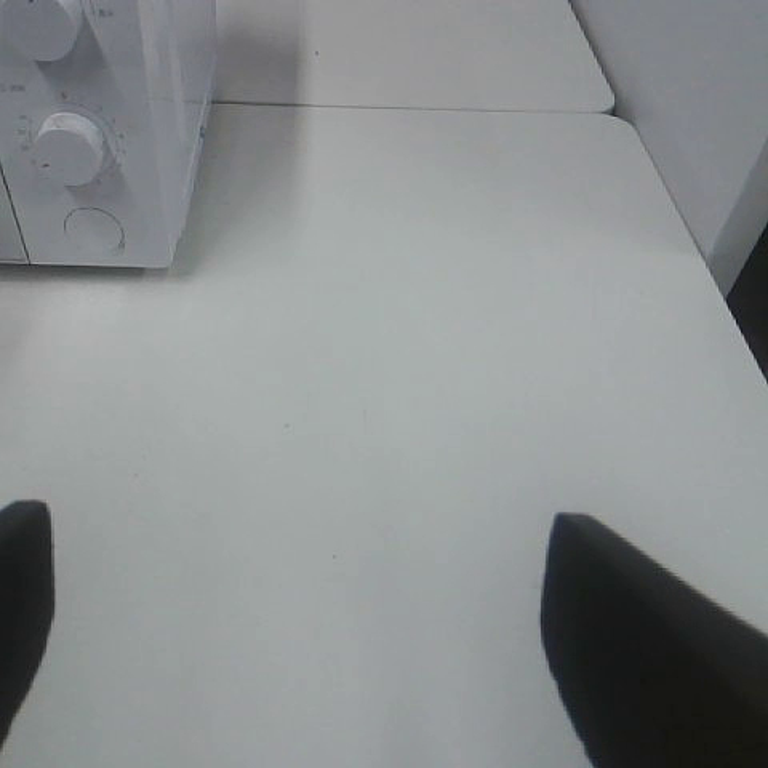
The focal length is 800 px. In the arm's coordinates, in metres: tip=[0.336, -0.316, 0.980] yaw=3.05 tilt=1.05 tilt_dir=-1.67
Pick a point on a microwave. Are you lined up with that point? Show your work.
Microwave: pixel (116, 208)
Where the gripper would land if lowered straight down: below the picture
Error right in the picture ≈ -0.104 m
Error up in the picture ≈ 0.326 m
Picture right, in the arm's axes = (cos(yaw), sin(yaw)) = (cos(3.05), sin(3.05)) = (-0.996, 0.091)
Picture up, in the arm's axes = (-sin(yaw), cos(yaw)) = (-0.091, -0.996)
Move = error right × picture right + error up × picture up = -0.104 × (-0.996, 0.091) + 0.326 × (-0.091, -0.996) = (0.074, -0.334) m
New position = tip + move = (0.336, -0.316) + (0.074, -0.334) = (0.410, -0.650) m
Distance to move = √(0.074² + (-0.334)²) = 0.342 m
Lined up (within 0.02 m)? 0.342 ≥ 0.02, so no
